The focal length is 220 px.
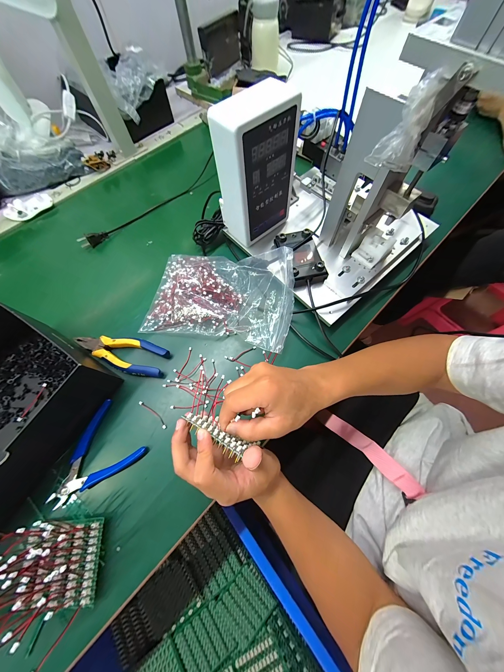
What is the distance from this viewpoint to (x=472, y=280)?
71.9cm

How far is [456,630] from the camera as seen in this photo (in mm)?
181

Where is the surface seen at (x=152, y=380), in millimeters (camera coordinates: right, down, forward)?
(-155, 69, 338)

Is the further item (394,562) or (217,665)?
(217,665)

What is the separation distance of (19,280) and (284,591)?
1034 millimetres

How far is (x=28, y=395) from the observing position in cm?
33.0

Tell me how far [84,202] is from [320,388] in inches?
32.06

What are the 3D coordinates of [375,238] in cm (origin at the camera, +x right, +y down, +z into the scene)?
(20.1, -15.8, 35.2)

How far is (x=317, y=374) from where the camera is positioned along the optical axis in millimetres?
249

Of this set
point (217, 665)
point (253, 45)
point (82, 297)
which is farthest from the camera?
point (82, 297)

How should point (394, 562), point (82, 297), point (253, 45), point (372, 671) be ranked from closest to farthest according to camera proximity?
1. point (372, 671)
2. point (394, 562)
3. point (253, 45)
4. point (82, 297)

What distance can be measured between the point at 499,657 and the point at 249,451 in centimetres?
21.8

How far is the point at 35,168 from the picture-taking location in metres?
0.502

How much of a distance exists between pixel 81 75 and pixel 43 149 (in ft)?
0.624

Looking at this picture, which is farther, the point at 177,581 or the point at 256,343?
the point at 177,581

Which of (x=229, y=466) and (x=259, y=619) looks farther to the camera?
(x=259, y=619)

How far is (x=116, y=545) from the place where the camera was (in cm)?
26.4

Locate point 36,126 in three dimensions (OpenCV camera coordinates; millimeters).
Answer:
(-513, -499, 514)

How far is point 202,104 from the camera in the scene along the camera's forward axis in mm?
662

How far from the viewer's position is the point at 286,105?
26.1cm

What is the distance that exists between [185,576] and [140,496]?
29.6cm

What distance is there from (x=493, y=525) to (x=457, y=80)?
38.9 cm

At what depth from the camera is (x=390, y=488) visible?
0.360 metres
